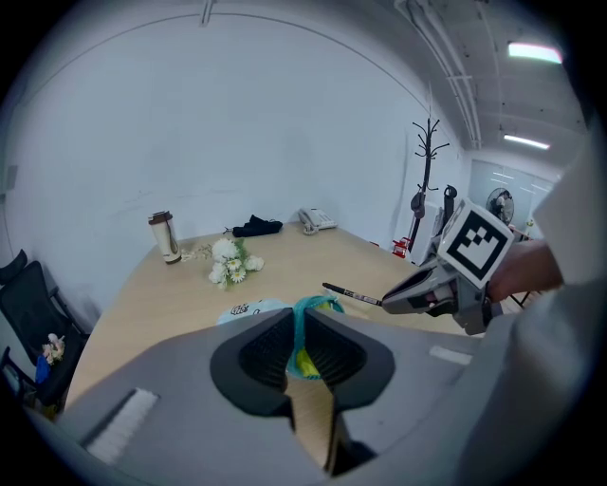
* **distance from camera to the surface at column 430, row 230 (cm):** 150.7
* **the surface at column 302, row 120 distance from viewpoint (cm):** 67.5
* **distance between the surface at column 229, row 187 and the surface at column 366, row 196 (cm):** 102.2
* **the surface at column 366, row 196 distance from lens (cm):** 110.2
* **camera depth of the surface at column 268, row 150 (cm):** 67.3
